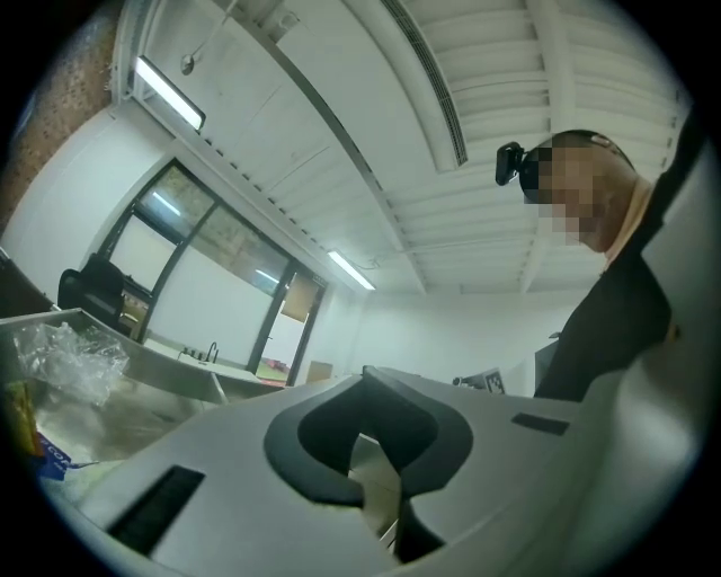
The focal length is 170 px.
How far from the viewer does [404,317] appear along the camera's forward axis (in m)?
3.027

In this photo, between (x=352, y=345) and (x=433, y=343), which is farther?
(x=352, y=345)

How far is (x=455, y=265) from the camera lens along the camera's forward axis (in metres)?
2.401

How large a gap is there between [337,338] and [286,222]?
2178 millimetres

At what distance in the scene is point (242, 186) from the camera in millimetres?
1709

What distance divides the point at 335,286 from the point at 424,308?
1.694 metres

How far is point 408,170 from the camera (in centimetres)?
108.5

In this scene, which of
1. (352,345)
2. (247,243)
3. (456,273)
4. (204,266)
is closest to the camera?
(204,266)

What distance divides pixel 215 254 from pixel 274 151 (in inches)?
58.90

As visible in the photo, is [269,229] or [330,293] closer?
[269,229]

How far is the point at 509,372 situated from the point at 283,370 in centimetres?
348.3

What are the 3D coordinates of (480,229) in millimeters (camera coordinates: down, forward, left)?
(-687, 1708, -1389)

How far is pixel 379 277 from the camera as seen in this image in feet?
10.537

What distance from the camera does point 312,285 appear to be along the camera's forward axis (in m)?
3.072

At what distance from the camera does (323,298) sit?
10.555 ft

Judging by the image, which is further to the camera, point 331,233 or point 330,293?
point 330,293

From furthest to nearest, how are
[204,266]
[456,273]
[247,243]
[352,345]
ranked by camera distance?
[352,345]
[456,273]
[247,243]
[204,266]

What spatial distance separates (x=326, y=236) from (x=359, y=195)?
3.113 feet

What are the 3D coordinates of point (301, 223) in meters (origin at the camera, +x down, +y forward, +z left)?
(-0.953, 2.360, 0.903)

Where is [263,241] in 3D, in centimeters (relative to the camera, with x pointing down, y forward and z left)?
(-72.4, 240.8, 155.7)

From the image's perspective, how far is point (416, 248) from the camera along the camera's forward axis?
2.153 m

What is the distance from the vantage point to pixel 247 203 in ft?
6.395

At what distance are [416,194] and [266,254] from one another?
229.6 cm
